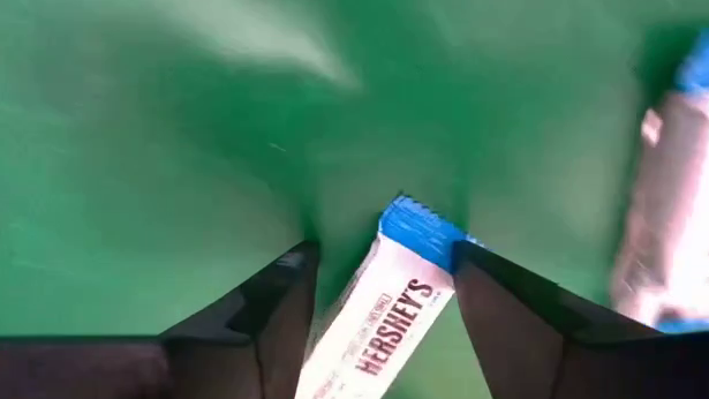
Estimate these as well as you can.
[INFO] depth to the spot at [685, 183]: 3.4 inches.
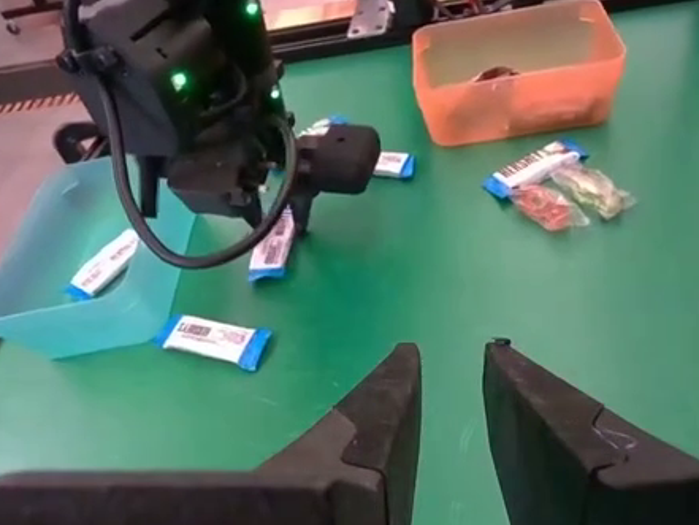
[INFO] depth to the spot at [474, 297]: 14.6 inches.
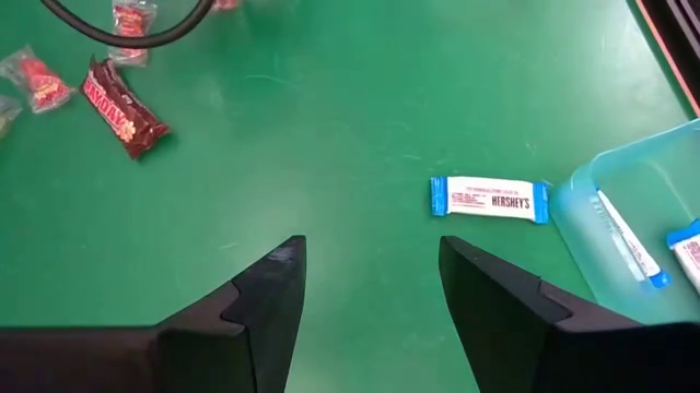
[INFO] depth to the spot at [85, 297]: 10.6 inches.
